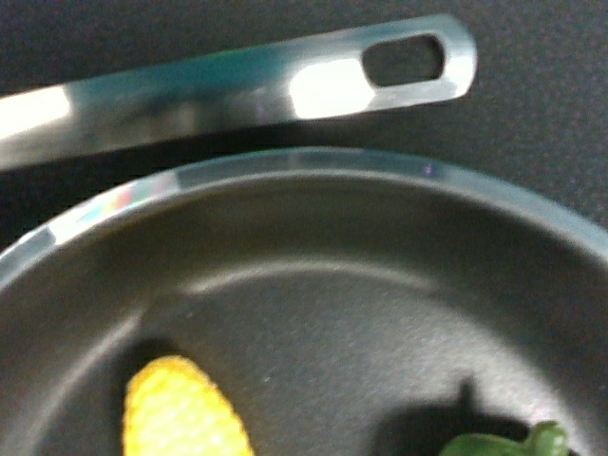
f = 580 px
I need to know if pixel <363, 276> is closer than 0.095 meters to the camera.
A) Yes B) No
B
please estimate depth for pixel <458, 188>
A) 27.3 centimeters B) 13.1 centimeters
B
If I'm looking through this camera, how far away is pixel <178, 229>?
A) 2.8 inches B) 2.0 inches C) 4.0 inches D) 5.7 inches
D
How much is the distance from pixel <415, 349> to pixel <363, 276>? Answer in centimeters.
2.6 centimeters
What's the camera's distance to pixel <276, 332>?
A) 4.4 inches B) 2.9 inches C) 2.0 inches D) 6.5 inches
D
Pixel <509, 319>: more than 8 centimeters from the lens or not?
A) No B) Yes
B
